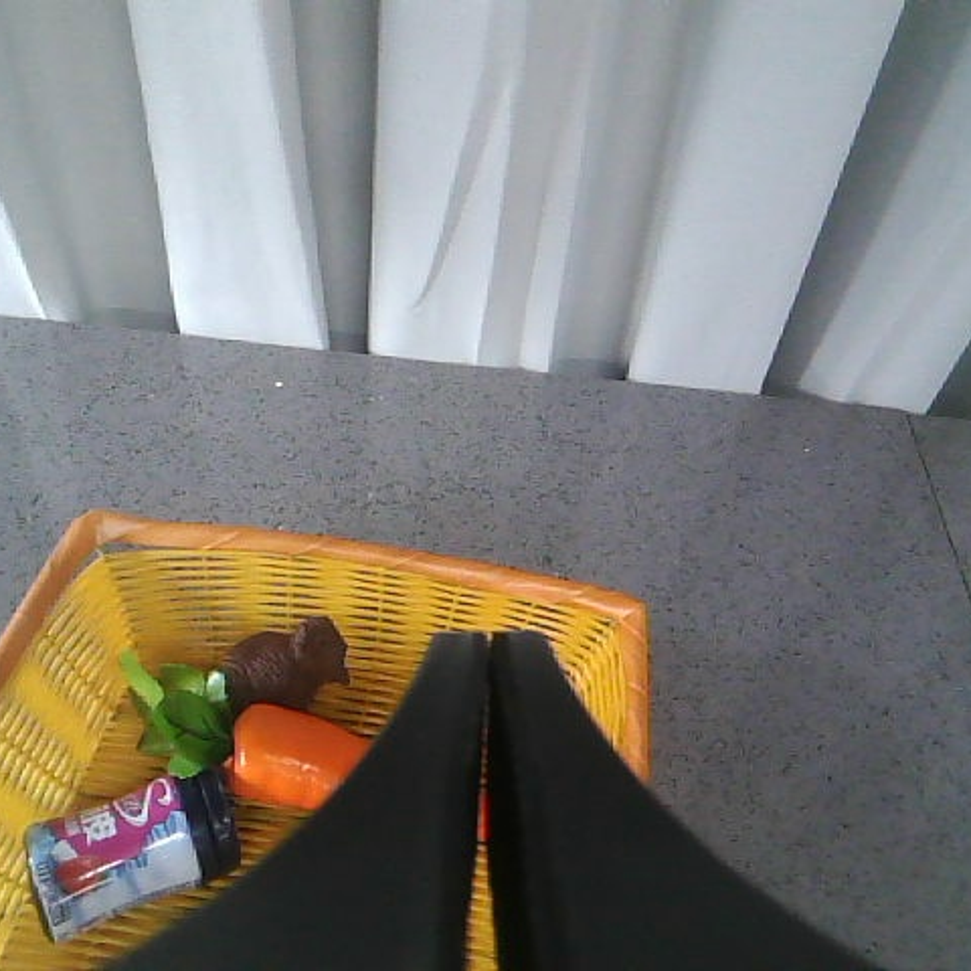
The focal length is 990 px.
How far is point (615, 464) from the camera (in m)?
0.650
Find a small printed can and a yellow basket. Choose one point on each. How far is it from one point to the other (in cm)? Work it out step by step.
Small printed can: pixel (158, 840), depth ≈ 41.1 cm
Yellow basket: pixel (41, 737), depth ≈ 44.5 cm
Difference across the image ≈ 7.1 cm
Depth difference = 44.5 - 41.1 = 3.4 cm
Distance = sqrt(difference across the image^2 + depth difference^2) = sqrt(7.1^2 + 3.4^2) = 7.9 cm
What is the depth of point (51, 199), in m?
0.628
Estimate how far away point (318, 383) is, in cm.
67.1
